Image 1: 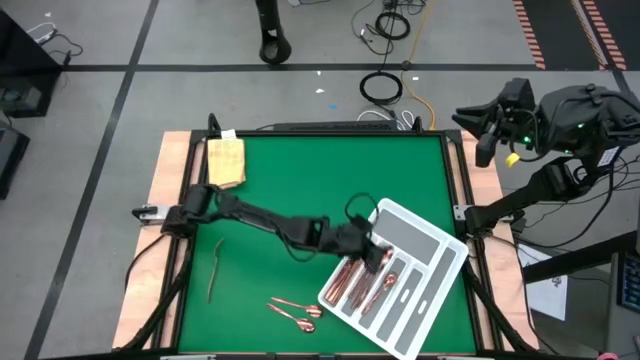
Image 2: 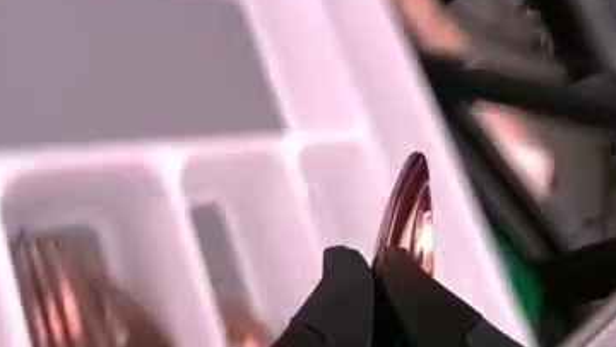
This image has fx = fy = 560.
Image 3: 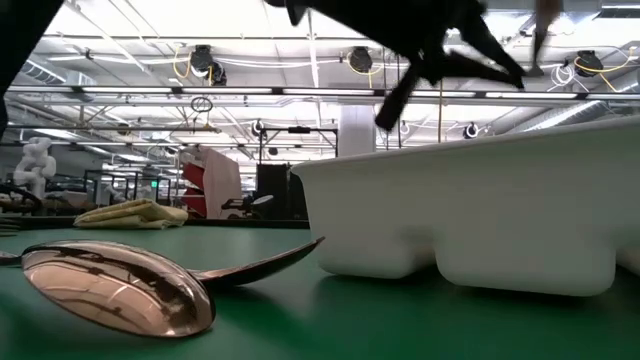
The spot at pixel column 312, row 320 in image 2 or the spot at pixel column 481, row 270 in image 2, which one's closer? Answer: The spot at pixel column 312, row 320 in image 2
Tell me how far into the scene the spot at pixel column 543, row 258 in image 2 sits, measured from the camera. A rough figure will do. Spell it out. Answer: Four hundred fifty-five millimetres
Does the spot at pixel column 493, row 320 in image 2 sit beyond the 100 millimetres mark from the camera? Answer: Yes
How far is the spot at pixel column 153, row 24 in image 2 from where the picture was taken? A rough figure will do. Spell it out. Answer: Two hundred sixty-eight millimetres
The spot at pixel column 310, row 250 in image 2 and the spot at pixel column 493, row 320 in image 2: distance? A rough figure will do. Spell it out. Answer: One hundred thirty millimetres
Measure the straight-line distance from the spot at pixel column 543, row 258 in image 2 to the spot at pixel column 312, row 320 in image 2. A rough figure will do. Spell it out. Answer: Four hundred thirty-two millimetres
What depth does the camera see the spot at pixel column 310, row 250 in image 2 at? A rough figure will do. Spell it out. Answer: Two hundred thirty-nine millimetres
